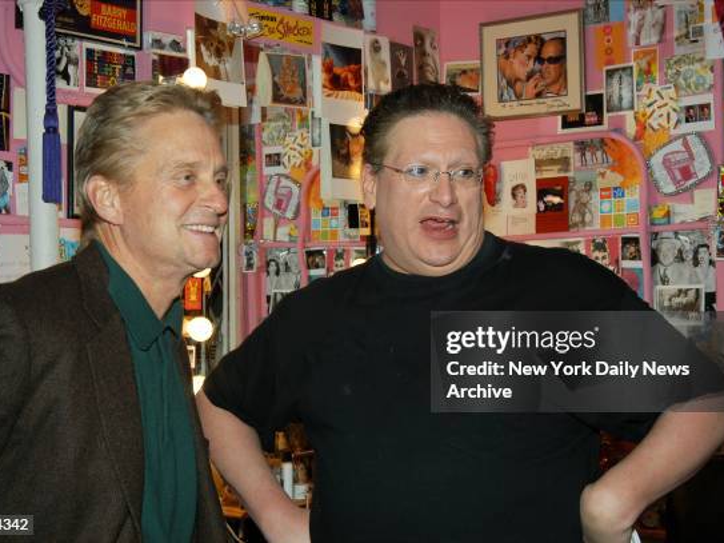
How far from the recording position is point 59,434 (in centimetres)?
122

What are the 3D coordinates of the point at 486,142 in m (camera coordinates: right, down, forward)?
(0.23, -0.24, 1.65)

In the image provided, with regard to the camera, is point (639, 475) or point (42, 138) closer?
point (639, 475)

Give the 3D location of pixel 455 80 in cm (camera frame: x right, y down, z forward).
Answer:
(40, -81, 384)

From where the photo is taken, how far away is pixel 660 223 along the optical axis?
11.4 feet

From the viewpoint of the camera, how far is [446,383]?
60.3 inches

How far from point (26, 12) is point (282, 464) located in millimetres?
1655

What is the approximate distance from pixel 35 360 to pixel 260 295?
2.05 meters

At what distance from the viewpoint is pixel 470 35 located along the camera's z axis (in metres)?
3.89

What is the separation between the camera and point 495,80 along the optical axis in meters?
3.82

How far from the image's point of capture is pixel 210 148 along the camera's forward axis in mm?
1500

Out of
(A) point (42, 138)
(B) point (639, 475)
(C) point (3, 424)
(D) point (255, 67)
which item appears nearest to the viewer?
(C) point (3, 424)

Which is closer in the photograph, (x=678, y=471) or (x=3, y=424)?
(x=3, y=424)

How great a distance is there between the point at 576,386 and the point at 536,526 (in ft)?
0.78

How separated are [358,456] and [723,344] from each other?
2.27m

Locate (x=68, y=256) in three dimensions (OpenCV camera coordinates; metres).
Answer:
(-0.80, -0.04, 2.44)

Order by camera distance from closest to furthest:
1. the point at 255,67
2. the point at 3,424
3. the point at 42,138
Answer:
the point at 3,424 < the point at 42,138 < the point at 255,67

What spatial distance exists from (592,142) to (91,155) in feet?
8.56

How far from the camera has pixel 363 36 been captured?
3.48 meters

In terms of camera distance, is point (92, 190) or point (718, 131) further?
point (718, 131)

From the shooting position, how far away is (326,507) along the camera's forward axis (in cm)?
160

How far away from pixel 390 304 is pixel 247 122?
5.90 feet

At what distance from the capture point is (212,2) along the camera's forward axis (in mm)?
2783
